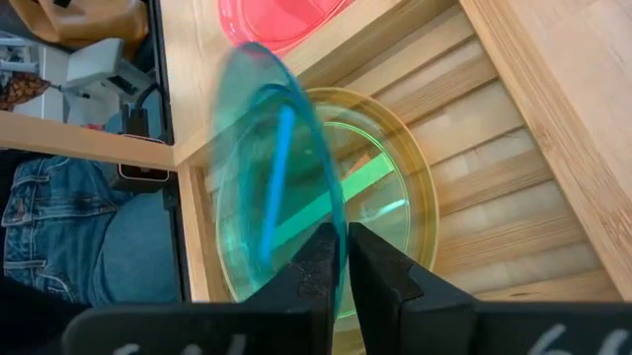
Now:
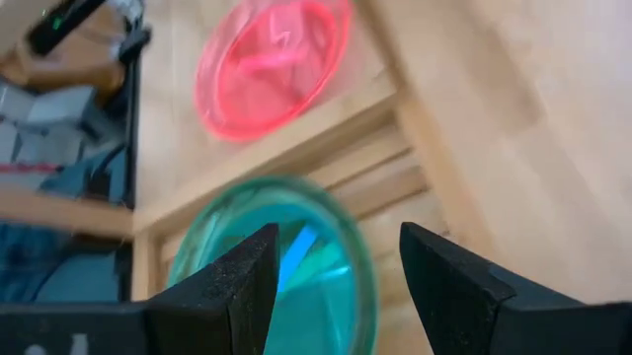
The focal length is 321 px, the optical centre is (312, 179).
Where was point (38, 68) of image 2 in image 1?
[64, 23]
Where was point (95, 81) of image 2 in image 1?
[120, 33]
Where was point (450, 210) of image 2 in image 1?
[531, 97]
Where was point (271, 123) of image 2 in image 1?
[303, 33]
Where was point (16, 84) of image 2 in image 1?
[50, 42]
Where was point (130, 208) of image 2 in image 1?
[170, 145]
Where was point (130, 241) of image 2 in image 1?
[175, 176]
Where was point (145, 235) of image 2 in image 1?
[187, 167]
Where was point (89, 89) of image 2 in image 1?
[116, 41]
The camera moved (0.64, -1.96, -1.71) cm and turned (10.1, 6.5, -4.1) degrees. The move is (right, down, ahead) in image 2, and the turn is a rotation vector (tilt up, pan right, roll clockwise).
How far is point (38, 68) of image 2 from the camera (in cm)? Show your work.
Match in image 1: (64, 23)
Lens distortion: small
Corrected for the turn = (64, 23) rotated by (-10.1, -6.5, 4.1) degrees = (33, 59)
Shift in y = 59 - 68 = -9 px, too small to triangulate
Estimated depth ~ 81.2 cm
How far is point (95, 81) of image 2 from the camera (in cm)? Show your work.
Match in image 1: (120, 33)
Lens distortion: small
Corrected for the turn = (120, 33) rotated by (-10.1, -6.5, 4.1) degrees = (92, 74)
Shift in y = 74 - 81 = -7 px, too small to triangulate
Estimated depth ~ 89.9 cm
